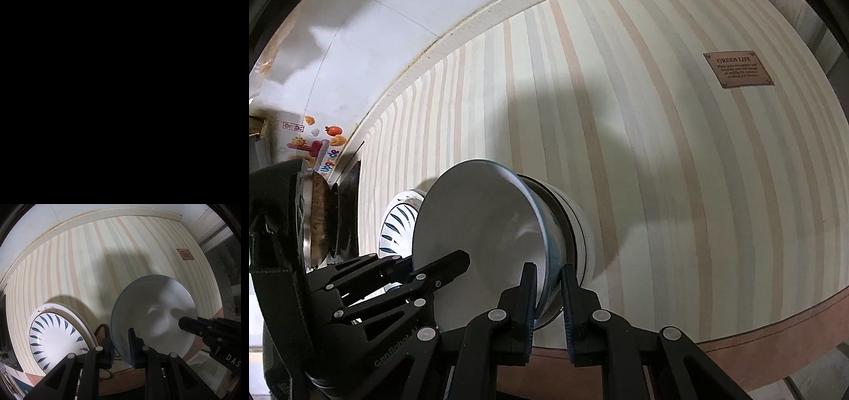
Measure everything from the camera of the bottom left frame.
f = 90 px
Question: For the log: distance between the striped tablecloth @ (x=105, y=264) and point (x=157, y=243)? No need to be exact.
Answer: 18 centimetres.

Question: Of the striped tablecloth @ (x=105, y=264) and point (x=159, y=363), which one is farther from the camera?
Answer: The striped tablecloth @ (x=105, y=264).

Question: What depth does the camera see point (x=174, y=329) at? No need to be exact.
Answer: 13 centimetres.

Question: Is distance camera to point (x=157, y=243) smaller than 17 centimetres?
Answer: Nope.

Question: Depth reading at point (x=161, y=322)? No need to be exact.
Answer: 14 centimetres.

